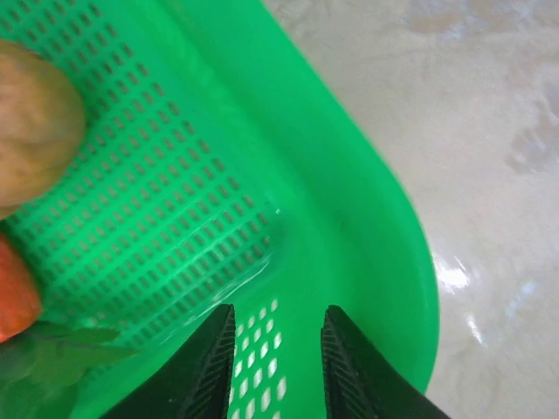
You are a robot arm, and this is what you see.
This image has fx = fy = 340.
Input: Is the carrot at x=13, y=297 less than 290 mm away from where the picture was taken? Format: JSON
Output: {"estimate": true}
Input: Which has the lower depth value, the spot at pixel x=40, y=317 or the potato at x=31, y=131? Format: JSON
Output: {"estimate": "potato at x=31, y=131"}
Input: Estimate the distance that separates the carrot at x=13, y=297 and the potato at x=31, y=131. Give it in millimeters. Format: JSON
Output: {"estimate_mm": 91}
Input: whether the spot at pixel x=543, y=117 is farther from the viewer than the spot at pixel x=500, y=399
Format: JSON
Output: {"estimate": false}
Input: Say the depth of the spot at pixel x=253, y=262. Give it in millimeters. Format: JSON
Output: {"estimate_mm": 177}
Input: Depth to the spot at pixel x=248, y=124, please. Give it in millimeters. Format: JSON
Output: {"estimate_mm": 161}
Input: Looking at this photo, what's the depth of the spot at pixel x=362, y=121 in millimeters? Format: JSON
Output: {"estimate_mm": 166}
